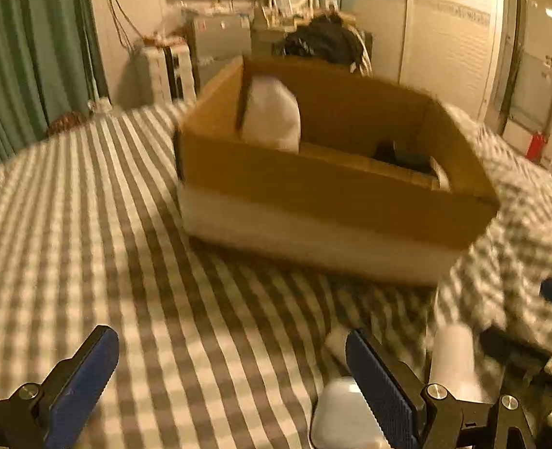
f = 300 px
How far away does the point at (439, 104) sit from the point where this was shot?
about 263 millimeters

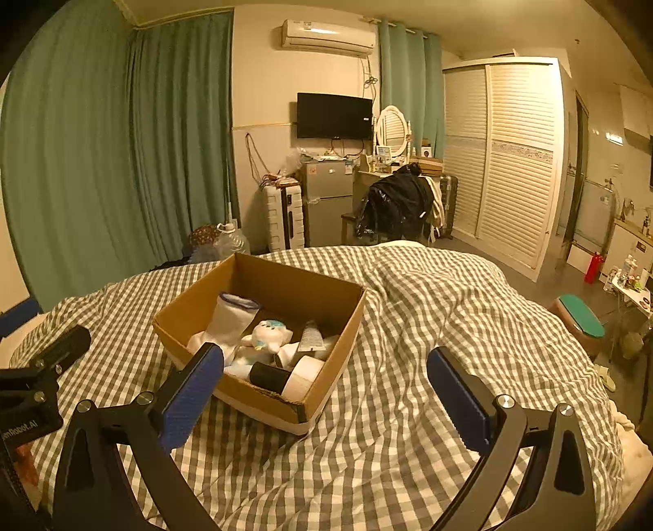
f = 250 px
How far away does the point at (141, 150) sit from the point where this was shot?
about 1573 millimeters

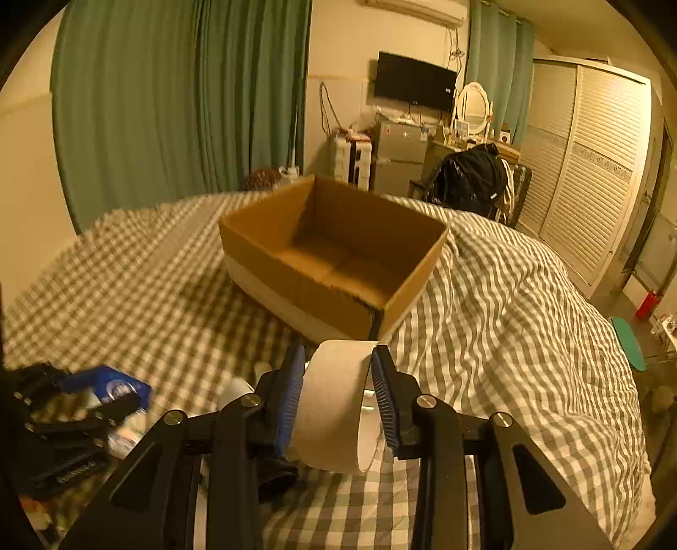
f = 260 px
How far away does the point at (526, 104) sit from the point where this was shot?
about 1772 millimeters

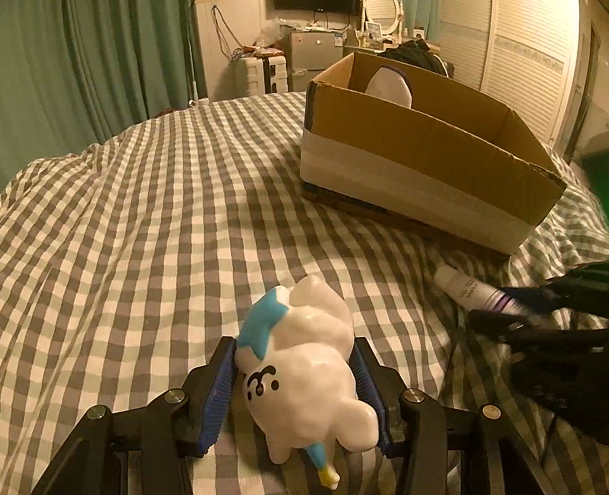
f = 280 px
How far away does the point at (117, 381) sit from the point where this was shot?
about 109 millimeters

